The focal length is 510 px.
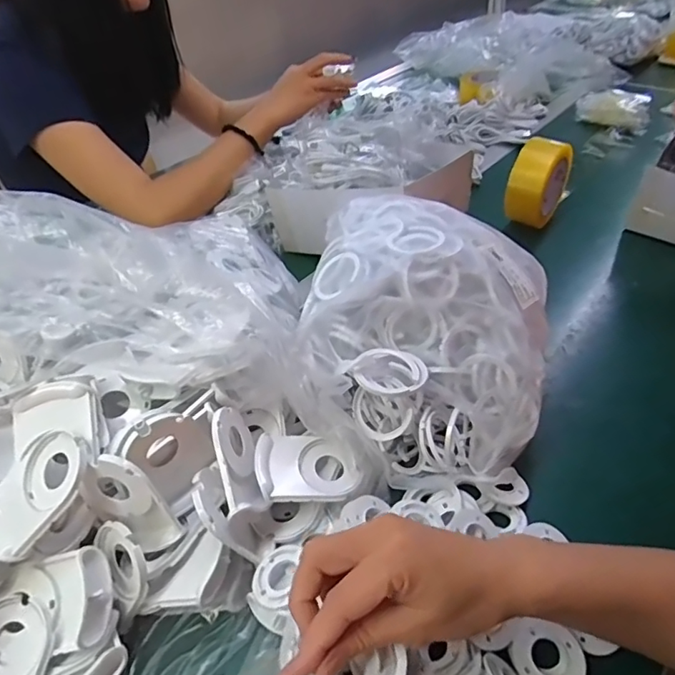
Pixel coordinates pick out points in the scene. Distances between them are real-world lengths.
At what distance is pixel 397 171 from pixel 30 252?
392 mm

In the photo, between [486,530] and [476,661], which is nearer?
[476,661]

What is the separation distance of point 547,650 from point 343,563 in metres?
0.164

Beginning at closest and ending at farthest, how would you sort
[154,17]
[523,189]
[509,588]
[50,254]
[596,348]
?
[509,588]
[50,254]
[596,348]
[523,189]
[154,17]

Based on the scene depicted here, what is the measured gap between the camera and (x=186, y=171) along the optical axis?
75.8 centimetres

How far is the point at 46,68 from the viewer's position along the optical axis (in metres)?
0.743

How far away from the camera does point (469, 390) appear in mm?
421

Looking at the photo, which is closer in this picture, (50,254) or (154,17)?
(50,254)

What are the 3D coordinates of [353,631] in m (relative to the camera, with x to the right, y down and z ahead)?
(0.009, 0.153, 0.267)

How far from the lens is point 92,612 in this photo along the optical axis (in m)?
0.334

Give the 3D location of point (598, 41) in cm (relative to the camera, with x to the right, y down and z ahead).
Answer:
(58.8, -66.6, 111.3)

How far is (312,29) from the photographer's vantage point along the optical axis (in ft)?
7.340

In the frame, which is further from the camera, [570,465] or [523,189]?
[523,189]

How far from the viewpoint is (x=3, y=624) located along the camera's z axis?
1.121 ft

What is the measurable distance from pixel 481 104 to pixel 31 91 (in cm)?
72.8

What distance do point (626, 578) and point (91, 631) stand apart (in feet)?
1.074

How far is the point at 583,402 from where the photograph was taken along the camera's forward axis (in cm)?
48.7

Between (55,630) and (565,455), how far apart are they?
0.412 meters

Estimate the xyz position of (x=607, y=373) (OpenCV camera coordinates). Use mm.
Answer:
(277, 37, 511)

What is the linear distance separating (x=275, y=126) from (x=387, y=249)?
412mm

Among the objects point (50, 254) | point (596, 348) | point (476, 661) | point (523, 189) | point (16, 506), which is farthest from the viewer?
point (523, 189)

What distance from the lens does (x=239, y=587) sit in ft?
1.231

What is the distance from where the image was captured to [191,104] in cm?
98.9
